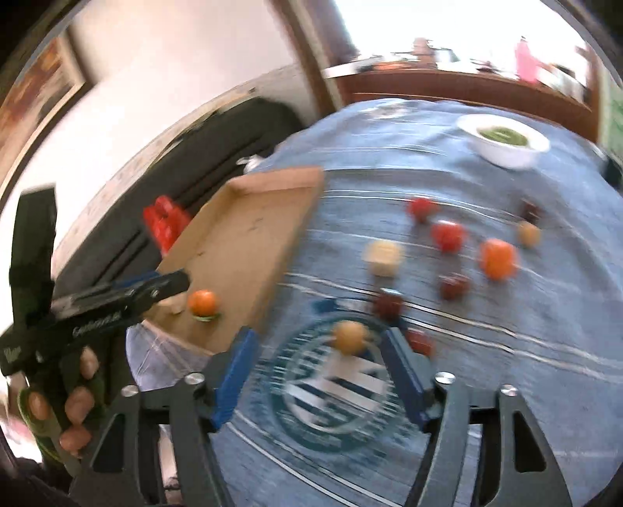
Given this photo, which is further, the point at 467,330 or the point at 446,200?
the point at 446,200

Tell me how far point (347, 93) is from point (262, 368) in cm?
131.2

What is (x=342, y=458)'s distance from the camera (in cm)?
13.5

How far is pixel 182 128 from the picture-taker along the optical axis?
3.499 feet

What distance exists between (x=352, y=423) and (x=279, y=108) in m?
1.46

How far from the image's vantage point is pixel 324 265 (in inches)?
10.39

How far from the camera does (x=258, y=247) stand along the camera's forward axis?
0.32m

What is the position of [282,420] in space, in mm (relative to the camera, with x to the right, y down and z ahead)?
(-29, 126, 168)

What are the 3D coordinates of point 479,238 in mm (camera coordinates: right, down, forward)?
(172, -31, 212)

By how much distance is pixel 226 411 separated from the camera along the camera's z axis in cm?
7.0

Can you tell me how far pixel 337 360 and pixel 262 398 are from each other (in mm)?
76

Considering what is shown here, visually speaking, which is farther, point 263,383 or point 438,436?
point 263,383

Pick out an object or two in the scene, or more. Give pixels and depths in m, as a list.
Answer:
- leaf (206, 318): 0.248 m

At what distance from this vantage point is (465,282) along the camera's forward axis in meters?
0.18

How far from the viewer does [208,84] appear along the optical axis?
1019 millimetres

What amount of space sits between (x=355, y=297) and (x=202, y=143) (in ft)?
4.02

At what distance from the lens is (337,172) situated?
1.245ft

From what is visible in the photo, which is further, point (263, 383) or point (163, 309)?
point (163, 309)
